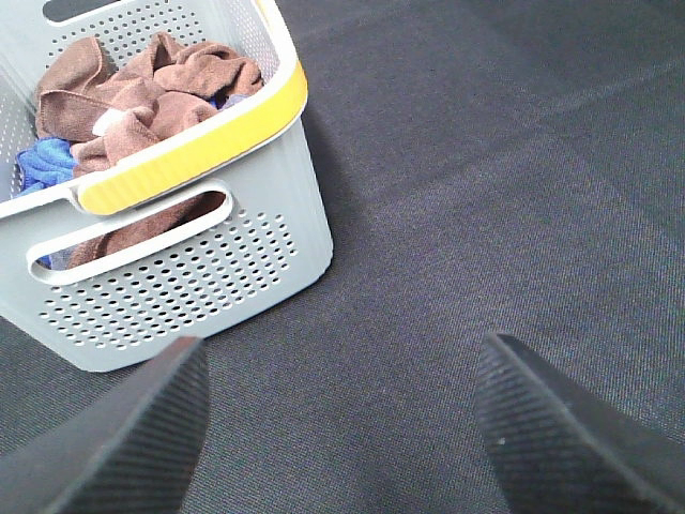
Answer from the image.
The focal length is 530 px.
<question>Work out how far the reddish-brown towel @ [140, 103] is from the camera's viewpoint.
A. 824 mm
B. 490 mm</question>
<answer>B</answer>
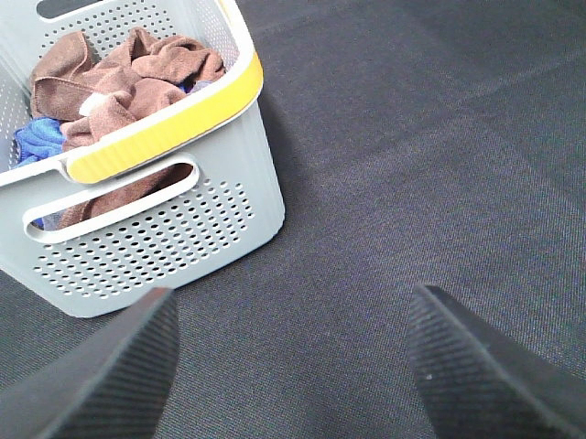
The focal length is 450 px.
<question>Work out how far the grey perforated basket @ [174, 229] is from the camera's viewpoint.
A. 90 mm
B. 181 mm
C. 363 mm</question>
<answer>C</answer>
